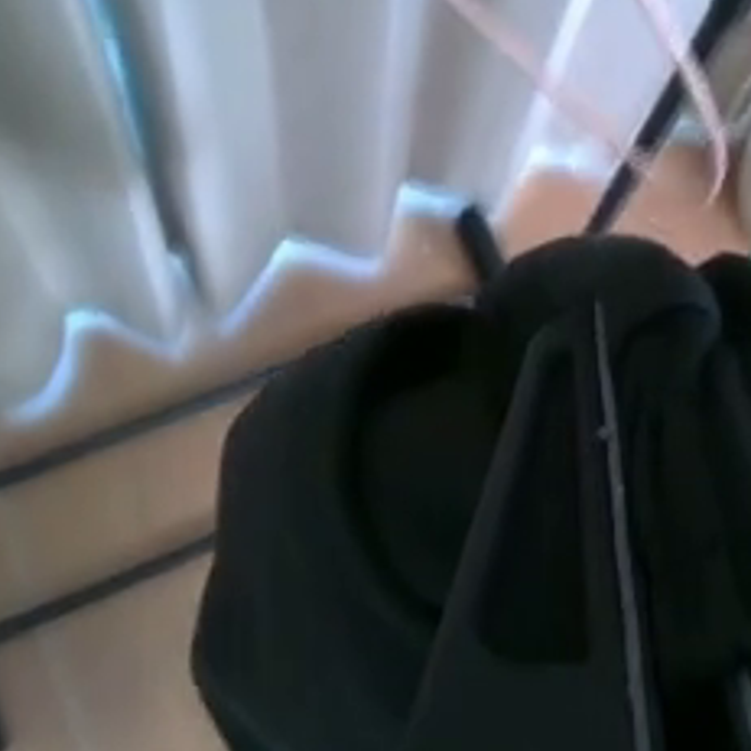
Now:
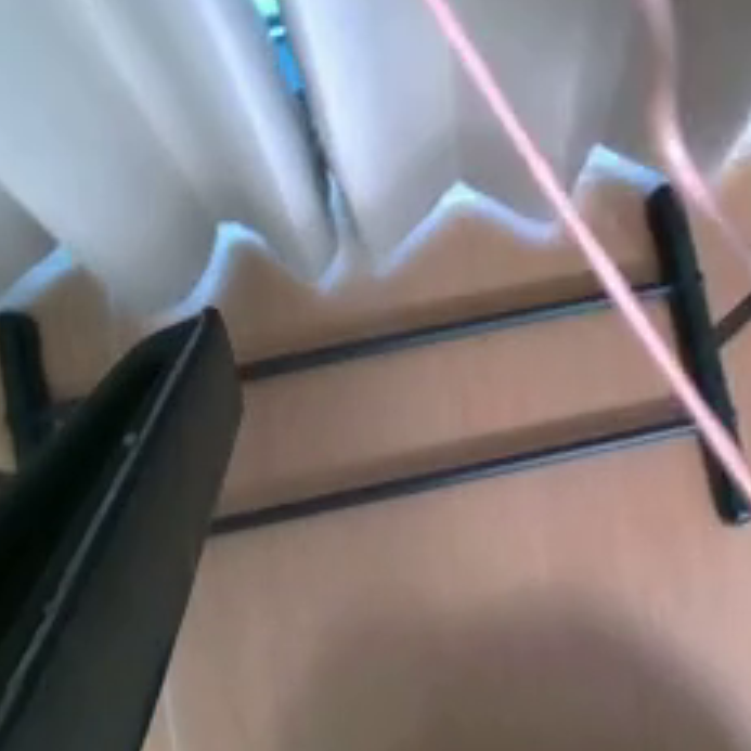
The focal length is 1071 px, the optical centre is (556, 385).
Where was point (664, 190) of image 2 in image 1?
[471, 213]
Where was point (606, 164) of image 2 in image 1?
[414, 200]
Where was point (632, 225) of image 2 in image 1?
[446, 249]
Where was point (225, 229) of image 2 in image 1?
[74, 318]
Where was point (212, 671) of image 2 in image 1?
[136, 729]
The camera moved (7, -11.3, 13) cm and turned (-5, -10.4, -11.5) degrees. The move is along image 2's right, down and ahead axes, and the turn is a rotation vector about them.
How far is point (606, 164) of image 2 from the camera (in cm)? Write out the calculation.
Same point in image 1: (414, 200)
Lens distortion: small
Without the rotation = (414, 200) rotated by (5, 10.4, 11.5) degrees = (657, 98)
Shift in y = 98 − 164 = -66 px
Pixels from centre = 98 − 385 = -287 px
Depth = (focal length × move down − pixels from centre × move ahead) / shift = (1071 × (-11.3) − (-287) × 13) / (-66) = (-12102.3 − (-3731)) / (-66) = -8371.3 / (-66) = 126.8 cm
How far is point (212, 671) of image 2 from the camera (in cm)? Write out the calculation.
Same point in image 1: (136, 729)
Lens distortion: small
Without the rotation = (136, 729) rotated by (5, 10.4, 11.5) degrees = (307, 548)
Shift in y = 548 − 671 = -123 px
Pixels from centre = 548 − 385 = 163 px
Depth = (focal length × move down − pixels from centre × move ahead) / shift = (1071 × (-11.3) − 163 × 13) / (-123) = (-12102.3 − 2119) / (-123) = -14221.3 / (-123) = 115.6 cm
